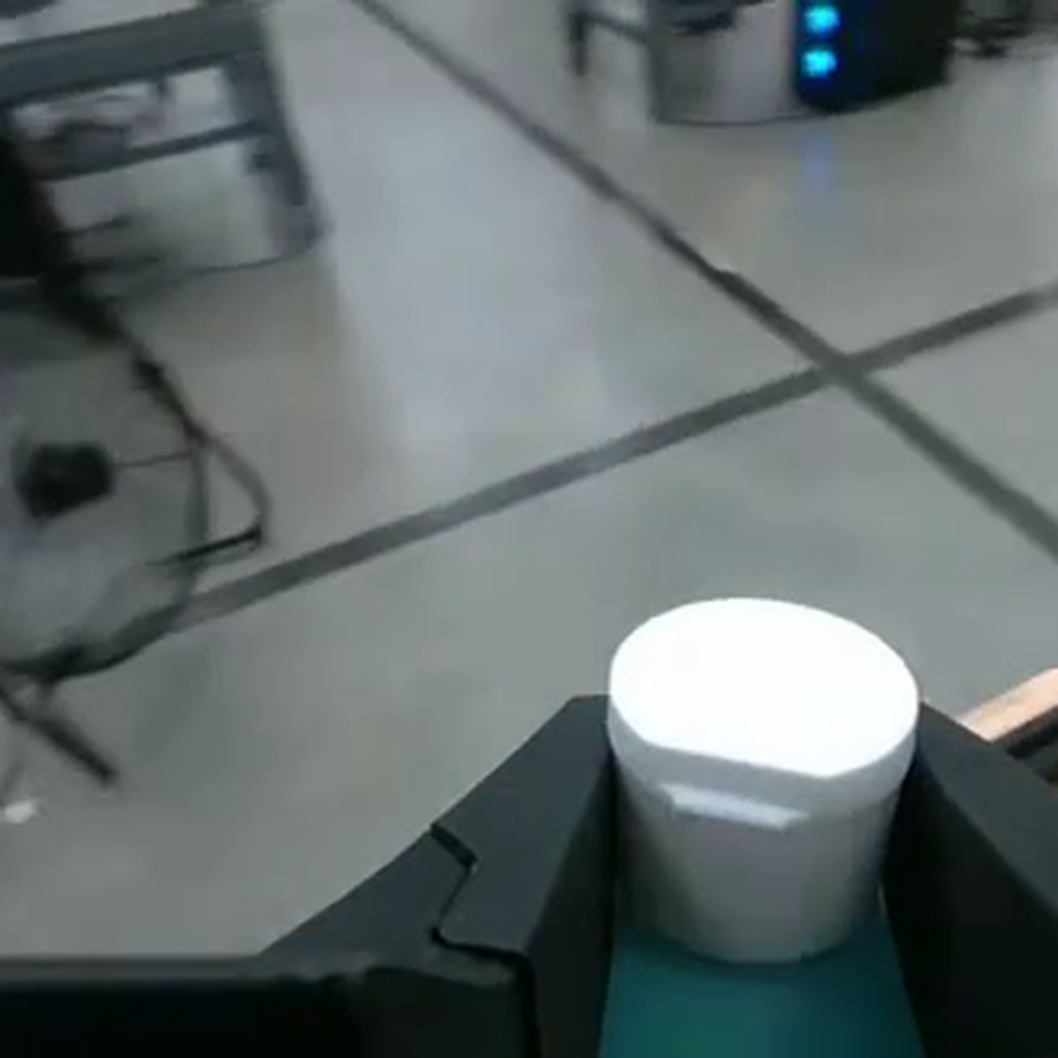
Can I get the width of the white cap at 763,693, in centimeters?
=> 2.4cm.
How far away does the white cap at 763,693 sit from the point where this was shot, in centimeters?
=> 9.4cm.
